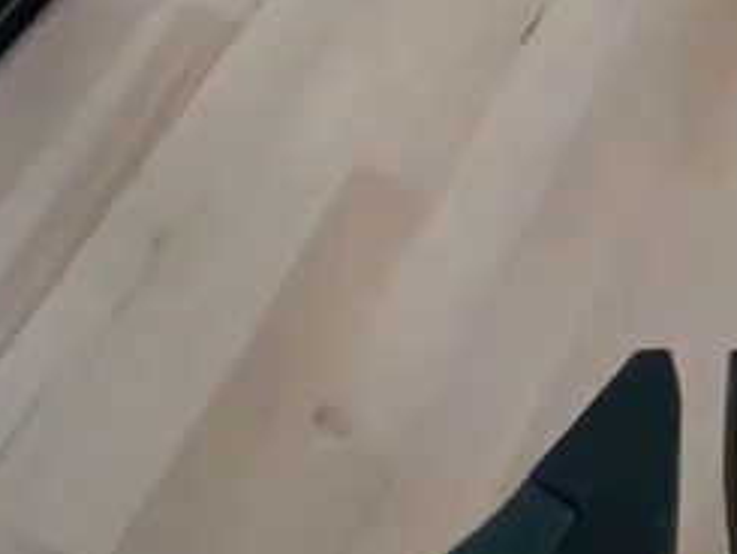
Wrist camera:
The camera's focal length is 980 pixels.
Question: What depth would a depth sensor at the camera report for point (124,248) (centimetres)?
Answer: ~52 cm

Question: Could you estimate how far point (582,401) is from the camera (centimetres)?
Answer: ~49 cm

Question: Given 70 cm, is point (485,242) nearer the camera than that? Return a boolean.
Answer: True

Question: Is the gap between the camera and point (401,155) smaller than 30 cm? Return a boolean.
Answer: False

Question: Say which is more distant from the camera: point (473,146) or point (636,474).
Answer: Point (473,146)

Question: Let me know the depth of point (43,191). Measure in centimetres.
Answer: ~53 cm

